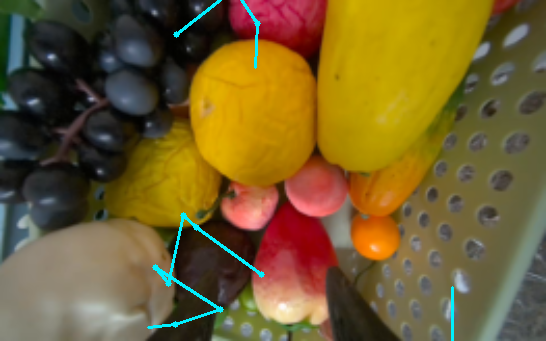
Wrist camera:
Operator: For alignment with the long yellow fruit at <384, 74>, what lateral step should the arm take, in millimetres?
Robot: 38 to the right
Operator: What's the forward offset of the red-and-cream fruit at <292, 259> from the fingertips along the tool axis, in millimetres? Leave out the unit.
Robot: 15
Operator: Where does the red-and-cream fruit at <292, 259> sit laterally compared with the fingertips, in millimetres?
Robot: 12 to the right
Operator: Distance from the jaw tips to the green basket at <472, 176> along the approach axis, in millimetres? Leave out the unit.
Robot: 19
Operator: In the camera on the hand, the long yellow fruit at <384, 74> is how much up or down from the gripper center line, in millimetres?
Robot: 85 up
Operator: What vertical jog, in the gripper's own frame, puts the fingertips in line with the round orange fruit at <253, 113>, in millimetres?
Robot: 71 up
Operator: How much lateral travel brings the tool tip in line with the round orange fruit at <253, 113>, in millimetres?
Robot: 7 to the left
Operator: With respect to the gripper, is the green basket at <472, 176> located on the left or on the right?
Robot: right
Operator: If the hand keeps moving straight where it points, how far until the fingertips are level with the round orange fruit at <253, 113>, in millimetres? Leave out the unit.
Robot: 23
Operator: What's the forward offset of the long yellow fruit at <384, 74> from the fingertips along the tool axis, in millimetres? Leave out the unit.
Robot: 8
